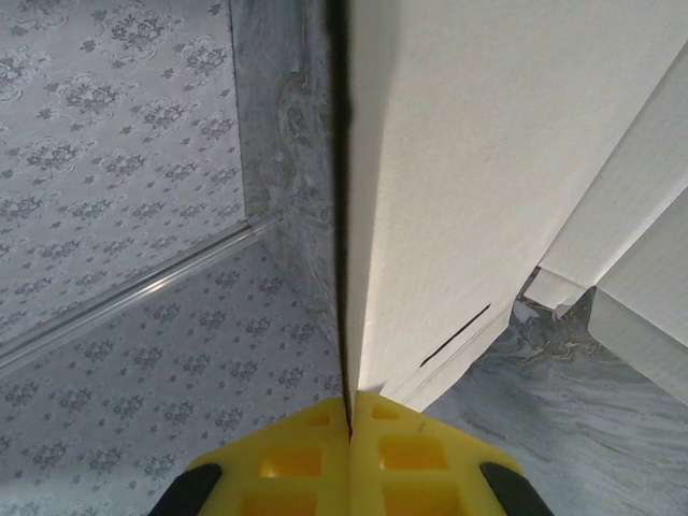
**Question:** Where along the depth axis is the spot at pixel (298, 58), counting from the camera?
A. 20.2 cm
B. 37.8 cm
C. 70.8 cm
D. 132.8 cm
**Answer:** B

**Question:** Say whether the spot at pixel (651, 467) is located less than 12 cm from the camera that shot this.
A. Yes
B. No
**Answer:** B

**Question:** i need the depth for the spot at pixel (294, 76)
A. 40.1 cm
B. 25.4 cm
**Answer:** A

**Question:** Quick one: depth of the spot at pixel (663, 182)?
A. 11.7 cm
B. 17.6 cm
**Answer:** B

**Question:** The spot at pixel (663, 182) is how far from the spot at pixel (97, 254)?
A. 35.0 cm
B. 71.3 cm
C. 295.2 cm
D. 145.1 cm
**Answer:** B

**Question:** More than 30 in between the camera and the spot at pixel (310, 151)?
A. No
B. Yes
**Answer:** A

